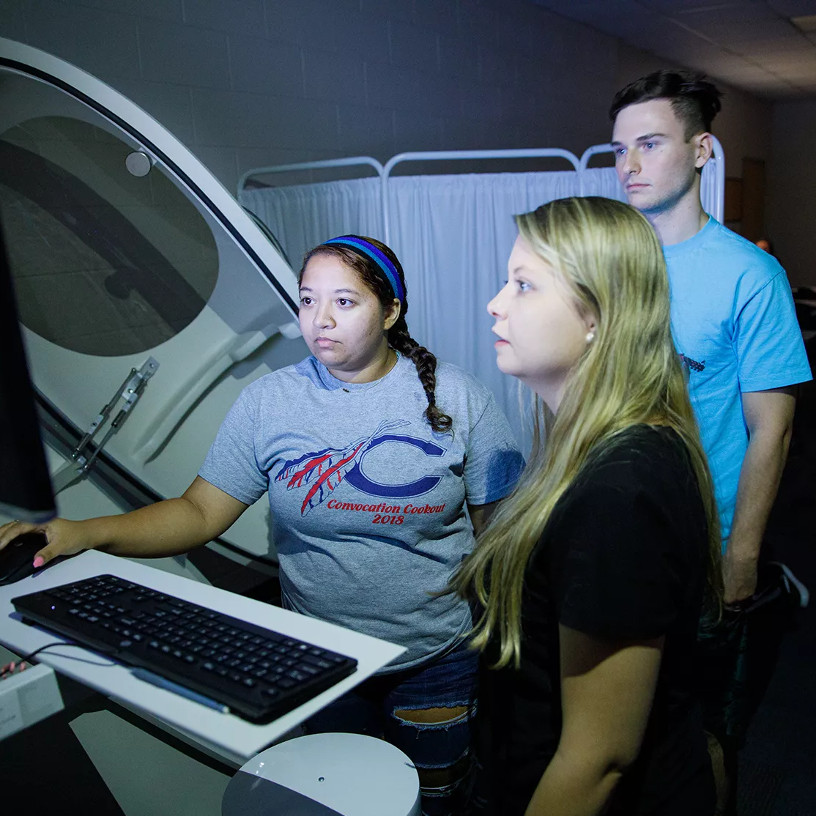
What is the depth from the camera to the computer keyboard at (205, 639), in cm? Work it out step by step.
Edges: (20, 596), (314, 696)
Physical size parallel to the image plane ≈ 33.5 cm
Size in pixels = √((314 - 20)² + (696 - 596)²) = 311 px
Focal length ≈ 790 px
Depth = focal length × physical size / size in pixels = 790 × 33.5 / 311 = 85.1 cm
